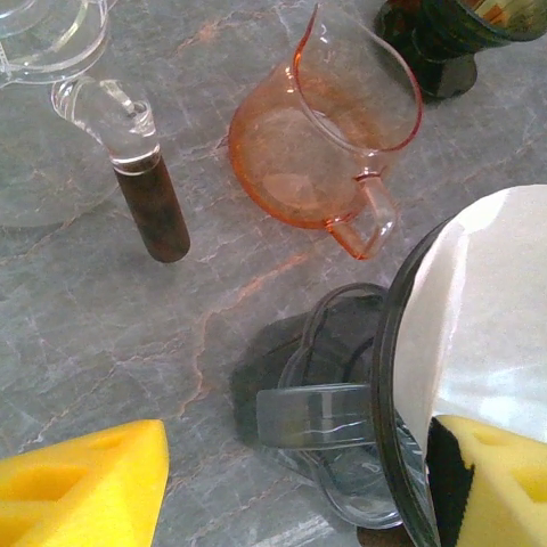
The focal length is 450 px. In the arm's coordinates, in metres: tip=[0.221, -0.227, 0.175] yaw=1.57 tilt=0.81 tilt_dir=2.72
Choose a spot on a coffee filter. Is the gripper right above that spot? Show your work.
Coffee filter: pixel (524, 319)
Where the gripper would land: (180, 416)
Gap right in the image ≈ 0.079 m
Gap up in the image ≈ 0.031 m
Image right, in the arm's axes = (cos(yaw), sin(yaw)) = (cos(1.57), sin(1.57)) = (0.001, 1.000)
Image up, in the arm's axes = (-sin(yaw), cos(yaw)) = (-1.000, 0.001)
Move = gap right × image right + gap up × image up = 0.079 × (0.001, 1.000) + 0.031 × (-1.000, 0.001) = (-0.031, 0.079) m
New position = tip + move = (0.221, -0.227) + (-0.031, 0.079) = (0.190, -0.148) m
Length of the move = √((-0.031)² + 0.079²) = 0.085 m
Lined up (within 0.02 m)? 0.085 ≥ 0.02, so no
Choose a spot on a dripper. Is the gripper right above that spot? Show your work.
Dripper: pixel (388, 365)
Where the gripper would land: (180, 416)
Gap right in the image ≈ 0.020 m
Gap up in the image ≈ 0.016 m
Image right, in the arm's axes = (cos(yaw), sin(yaw)) = (cos(1.57), sin(1.57)) = (0.001, 1.000)
Image up, in the arm's axes = (-sin(yaw), cos(yaw)) = (-1.000, 0.001)
Move = gap right × image right + gap up × image up = 0.020 × (0.001, 1.000) + 0.016 × (-1.000, 0.001) = (-0.016, 0.020) m
New position = tip + move = (0.221, -0.227) + (-0.016, 0.020) = (0.205, -0.207) m
Length of the move = √((-0.016)² + 0.020²) = 0.026 m
Lined up (within 0.02 m)? 0.026 ≥ 0.02, so no
